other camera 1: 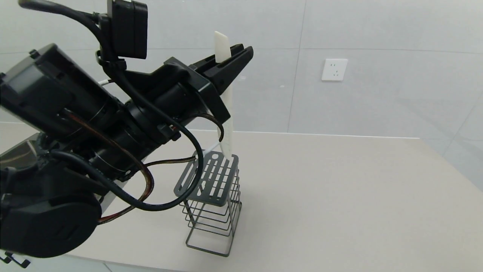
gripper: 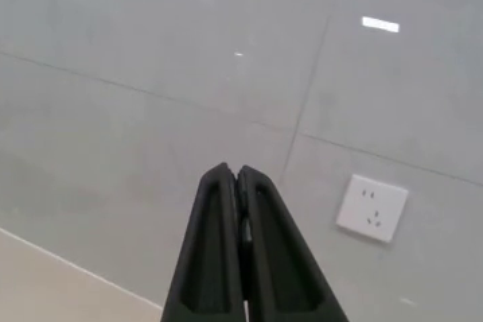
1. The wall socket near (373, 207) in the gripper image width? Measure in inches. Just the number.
3.6
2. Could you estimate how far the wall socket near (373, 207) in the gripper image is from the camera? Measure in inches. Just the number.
26.7
